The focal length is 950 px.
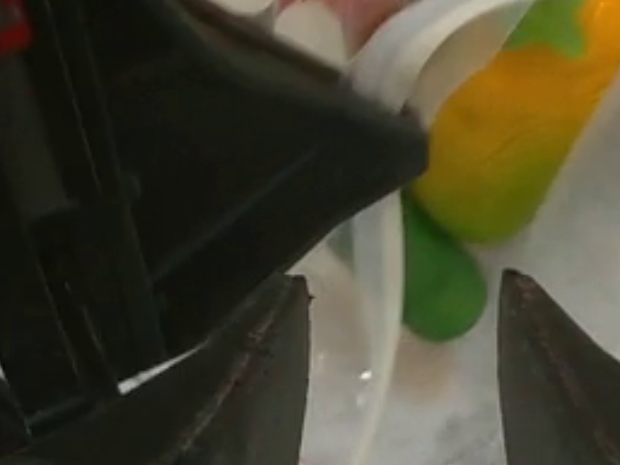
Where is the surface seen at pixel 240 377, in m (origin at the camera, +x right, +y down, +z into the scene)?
(-0.007, 0.015, 0.103)

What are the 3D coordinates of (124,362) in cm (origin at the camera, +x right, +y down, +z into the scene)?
(-3.3, 2.3, 17.8)

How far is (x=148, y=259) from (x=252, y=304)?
5.0 cm

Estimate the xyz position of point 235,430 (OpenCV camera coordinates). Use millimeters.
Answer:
(-7, 19, 93)

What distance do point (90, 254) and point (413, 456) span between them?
0.234 metres

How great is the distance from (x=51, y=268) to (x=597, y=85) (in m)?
0.158

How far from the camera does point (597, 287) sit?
1.052 ft

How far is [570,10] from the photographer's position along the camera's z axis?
0.241 metres

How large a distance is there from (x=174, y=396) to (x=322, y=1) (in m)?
0.174

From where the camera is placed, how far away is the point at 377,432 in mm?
375

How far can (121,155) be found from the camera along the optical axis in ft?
0.544

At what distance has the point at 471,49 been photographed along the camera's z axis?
0.681 ft

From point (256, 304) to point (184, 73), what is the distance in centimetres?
4.8

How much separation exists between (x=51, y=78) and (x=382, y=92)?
8.9 cm

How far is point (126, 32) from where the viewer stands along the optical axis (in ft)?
0.486

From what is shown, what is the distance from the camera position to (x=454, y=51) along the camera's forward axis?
204mm

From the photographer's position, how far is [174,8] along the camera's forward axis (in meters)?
0.150

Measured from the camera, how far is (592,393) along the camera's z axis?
0.310ft
